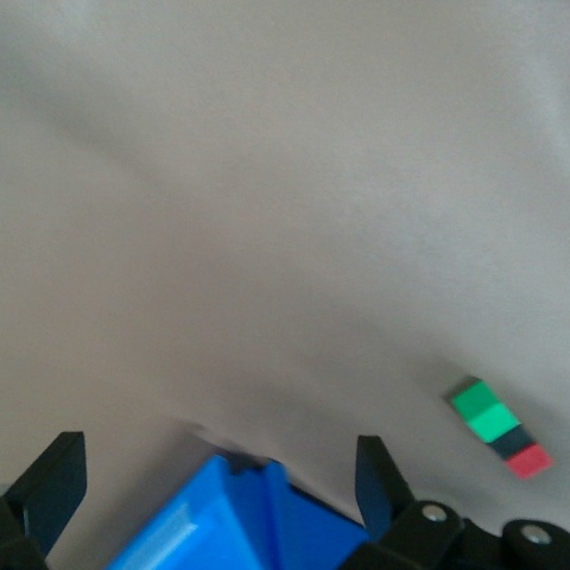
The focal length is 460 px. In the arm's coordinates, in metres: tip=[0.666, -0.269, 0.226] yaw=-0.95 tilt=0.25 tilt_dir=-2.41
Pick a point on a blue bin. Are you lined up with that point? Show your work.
Blue bin: pixel (242, 521)
Where the gripper would land: (228, 274)
Gap right in the picture ≈ 0.006 m
Gap up in the picture ≈ -0.185 m
Picture right, in the arm's axes = (cos(yaw), sin(yaw)) = (cos(-0.95), sin(-0.95)) = (0.582, -0.813)
Picture up, in the arm's axes = (-sin(yaw), cos(yaw)) = (0.813, 0.582)
Move = gap right × picture right + gap up × picture up = 0.006 × (0.582, -0.813) + (-0.185) × (0.813, 0.582) = (-0.147, -0.113) m
New position = tip + move = (0.666, -0.269) + (-0.147, -0.113) = (0.519, -0.382) m
Distance to move = √((-0.147)² + (-0.113)²) = 0.185 m
Lined up (within 0.02 m)? 0.185 ≥ 0.02, so no
